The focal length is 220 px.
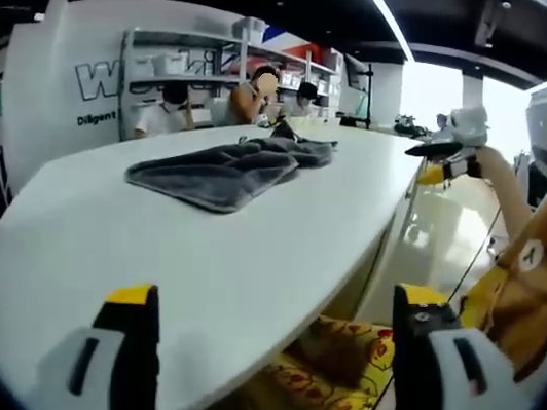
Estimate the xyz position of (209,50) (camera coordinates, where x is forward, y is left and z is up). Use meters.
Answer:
(2.525, 1.013, 2.266)

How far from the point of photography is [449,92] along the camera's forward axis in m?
3.788

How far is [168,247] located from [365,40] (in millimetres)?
6731

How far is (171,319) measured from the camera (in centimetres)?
15.6

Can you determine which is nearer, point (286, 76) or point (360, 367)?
point (360, 367)

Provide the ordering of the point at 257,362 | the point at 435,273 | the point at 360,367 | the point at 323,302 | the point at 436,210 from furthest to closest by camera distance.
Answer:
the point at 436,210 > the point at 435,273 > the point at 360,367 > the point at 323,302 > the point at 257,362

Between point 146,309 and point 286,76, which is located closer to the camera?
point 146,309

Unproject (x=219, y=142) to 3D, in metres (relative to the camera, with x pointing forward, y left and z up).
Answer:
(0.961, 0.256, 0.289)

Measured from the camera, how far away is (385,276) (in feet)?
4.380

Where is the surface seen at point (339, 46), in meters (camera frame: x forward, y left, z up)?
(4.758, -1.842, 4.518)

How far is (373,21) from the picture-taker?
3.257 meters

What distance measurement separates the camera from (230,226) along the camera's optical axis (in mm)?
301

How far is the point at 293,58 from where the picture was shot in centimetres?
342.6

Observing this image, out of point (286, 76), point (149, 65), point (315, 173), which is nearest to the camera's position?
point (315, 173)

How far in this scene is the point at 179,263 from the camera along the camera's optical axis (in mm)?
224

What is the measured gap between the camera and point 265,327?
16.0 cm

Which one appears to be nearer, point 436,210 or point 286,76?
point 436,210

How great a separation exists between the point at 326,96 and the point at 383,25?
98.35 inches

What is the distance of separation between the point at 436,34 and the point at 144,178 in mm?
6107

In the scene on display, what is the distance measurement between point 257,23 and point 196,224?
372.6 centimetres

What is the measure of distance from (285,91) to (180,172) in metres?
3.891

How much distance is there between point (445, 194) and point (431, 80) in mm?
3811

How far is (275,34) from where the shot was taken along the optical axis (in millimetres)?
3399
